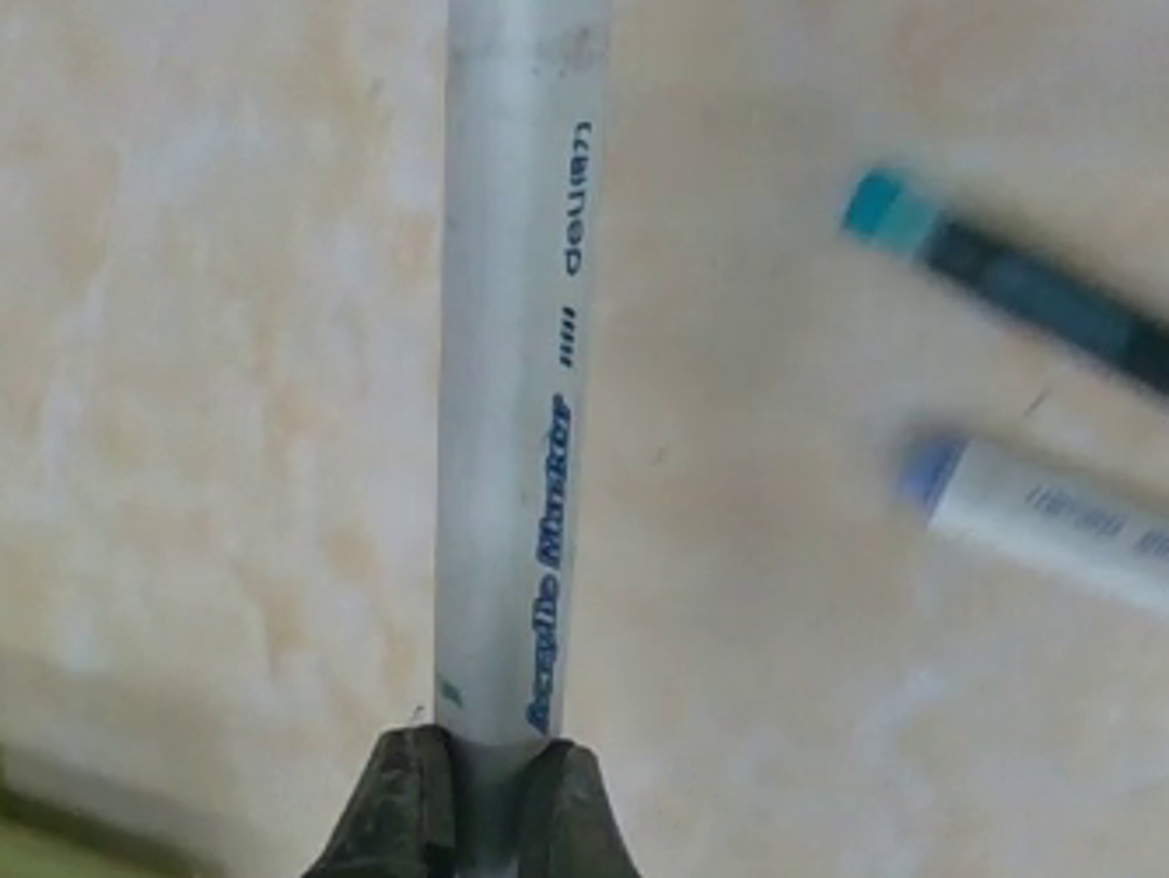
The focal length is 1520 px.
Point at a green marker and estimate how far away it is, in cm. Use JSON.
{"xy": [523, 8], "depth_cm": 10.9}
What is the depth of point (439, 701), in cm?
13.7
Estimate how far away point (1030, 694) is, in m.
0.222
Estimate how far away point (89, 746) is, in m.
0.337
